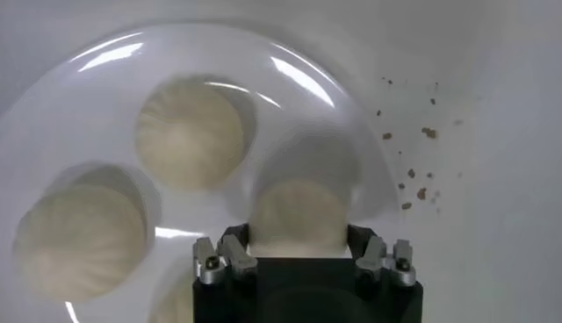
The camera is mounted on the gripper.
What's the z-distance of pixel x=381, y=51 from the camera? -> approx. 26.2 centimeters
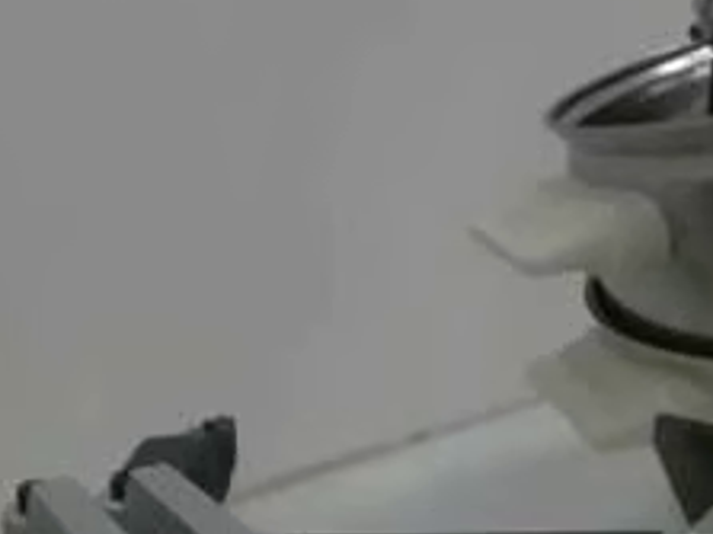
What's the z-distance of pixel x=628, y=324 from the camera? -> approx. 34.1 centimeters
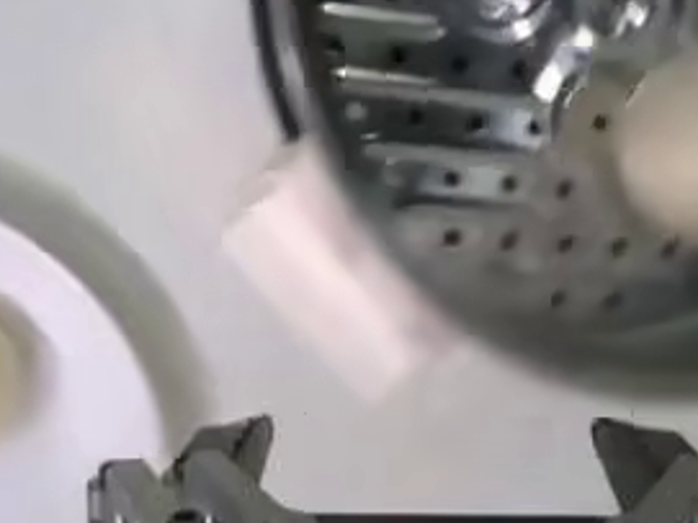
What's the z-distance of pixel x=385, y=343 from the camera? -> approx. 28.9 centimeters
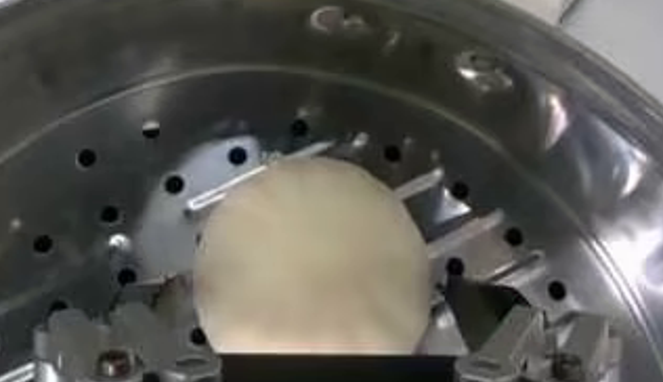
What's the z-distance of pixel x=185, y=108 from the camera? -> approx. 24.9 centimeters
